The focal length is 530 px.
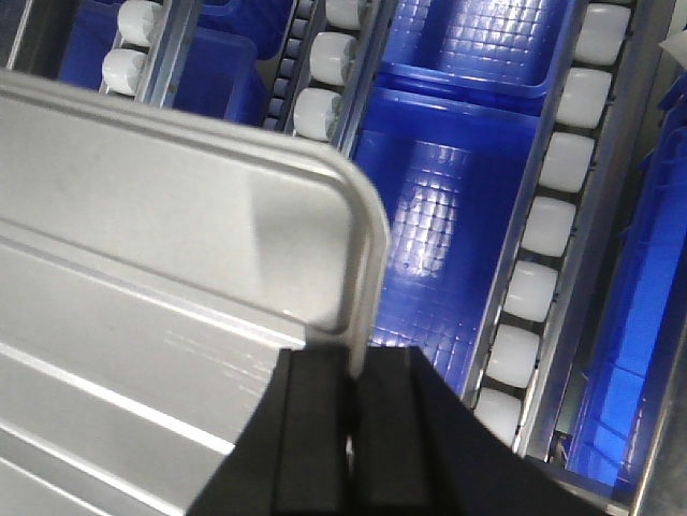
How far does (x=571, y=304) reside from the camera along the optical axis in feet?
0.904

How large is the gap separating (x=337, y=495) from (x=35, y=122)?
14.8 cm

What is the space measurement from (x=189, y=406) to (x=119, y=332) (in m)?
0.031

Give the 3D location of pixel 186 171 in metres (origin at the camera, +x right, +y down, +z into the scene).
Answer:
(-0.043, -0.019, 0.147)

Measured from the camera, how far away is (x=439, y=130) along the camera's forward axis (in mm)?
771

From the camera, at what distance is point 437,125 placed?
2.454 ft

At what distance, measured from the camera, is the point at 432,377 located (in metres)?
0.104

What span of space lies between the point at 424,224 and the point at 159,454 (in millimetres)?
720

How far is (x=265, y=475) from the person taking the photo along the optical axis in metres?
0.078

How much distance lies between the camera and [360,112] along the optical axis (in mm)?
316

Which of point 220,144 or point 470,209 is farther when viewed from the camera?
point 470,209

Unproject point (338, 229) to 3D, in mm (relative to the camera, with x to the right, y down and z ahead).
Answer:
(-1, -3, 136)

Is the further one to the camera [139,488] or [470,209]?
[470,209]

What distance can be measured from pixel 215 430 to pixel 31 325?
7.5 cm

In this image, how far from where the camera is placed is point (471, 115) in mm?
648

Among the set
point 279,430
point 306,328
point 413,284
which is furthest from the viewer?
point 413,284

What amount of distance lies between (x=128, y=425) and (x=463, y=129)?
0.643 meters

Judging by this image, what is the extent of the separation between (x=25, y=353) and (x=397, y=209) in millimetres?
718

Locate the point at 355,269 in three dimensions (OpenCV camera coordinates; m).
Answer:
(0.003, 0.007, 0.136)

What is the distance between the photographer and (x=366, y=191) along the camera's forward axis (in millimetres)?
130

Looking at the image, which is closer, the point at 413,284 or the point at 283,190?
the point at 283,190

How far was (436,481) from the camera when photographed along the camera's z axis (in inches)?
3.01

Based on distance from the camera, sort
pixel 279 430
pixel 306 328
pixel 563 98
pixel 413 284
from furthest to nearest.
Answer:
pixel 413 284 > pixel 563 98 > pixel 306 328 > pixel 279 430
